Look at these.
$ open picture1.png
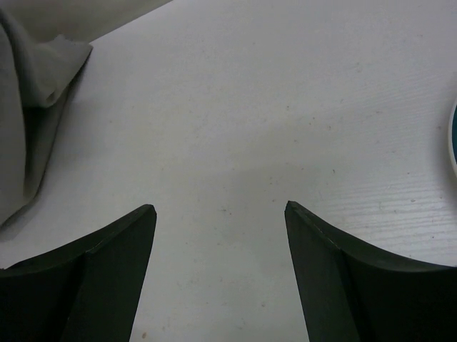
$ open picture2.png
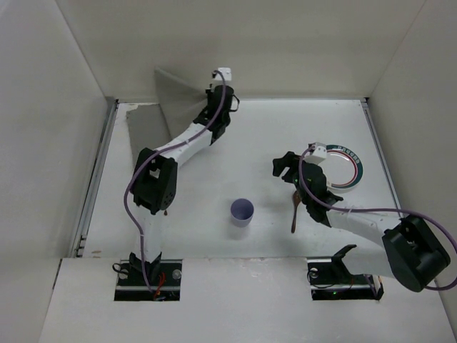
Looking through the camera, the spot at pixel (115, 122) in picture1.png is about 41 cm away.
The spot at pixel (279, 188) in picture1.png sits 26 cm from the camera.
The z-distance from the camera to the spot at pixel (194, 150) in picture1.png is 33 cm.
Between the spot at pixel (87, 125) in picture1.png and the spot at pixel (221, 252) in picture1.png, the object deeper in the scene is the spot at pixel (87, 125) in picture1.png.
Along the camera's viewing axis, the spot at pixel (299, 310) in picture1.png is 22 cm out.
